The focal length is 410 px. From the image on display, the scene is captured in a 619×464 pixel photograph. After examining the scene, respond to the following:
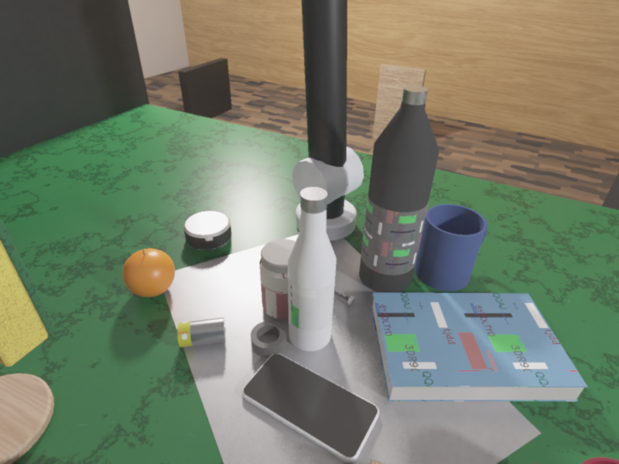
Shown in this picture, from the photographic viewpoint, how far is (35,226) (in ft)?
2.607

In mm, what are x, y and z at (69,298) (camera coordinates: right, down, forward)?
(-373, 104, 638)

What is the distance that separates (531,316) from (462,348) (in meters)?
0.130

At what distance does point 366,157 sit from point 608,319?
0.641 m

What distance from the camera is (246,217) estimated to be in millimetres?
835

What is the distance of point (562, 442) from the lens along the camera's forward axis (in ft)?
1.531

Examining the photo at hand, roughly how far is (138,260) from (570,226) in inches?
31.96

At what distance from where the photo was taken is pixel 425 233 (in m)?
0.648

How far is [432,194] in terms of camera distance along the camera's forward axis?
0.927 metres

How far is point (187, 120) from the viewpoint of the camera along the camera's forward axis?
4.205 ft

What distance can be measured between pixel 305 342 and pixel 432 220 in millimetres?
301

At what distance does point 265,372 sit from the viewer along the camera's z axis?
1.724 ft

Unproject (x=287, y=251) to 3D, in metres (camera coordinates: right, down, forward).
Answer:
(-0.031, 0.028, 0.574)

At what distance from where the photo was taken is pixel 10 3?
969 millimetres

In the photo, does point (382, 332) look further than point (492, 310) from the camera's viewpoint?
No

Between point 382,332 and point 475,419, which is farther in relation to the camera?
point 382,332

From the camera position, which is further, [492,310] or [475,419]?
[492,310]

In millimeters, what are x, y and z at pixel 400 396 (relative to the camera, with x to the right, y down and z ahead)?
(111, 200, 501)

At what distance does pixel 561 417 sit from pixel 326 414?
0.282 m

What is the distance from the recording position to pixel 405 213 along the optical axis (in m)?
0.572

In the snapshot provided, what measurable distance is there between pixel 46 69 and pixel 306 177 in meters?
0.840
